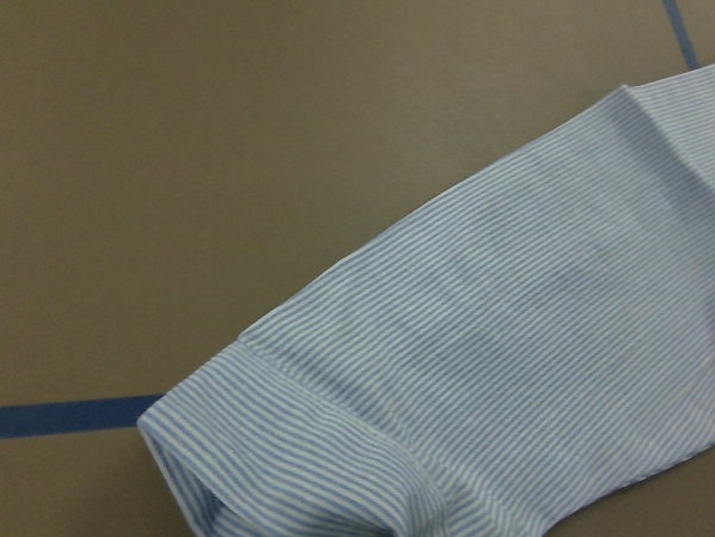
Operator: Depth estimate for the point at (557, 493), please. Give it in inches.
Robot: 8.0 in
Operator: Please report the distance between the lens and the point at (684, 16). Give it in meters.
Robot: 0.340 m
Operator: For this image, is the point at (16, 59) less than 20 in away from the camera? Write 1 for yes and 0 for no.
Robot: 1
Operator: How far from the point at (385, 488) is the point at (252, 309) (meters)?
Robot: 0.080 m
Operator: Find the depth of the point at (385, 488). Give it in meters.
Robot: 0.158 m
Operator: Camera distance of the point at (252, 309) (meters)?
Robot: 0.202 m
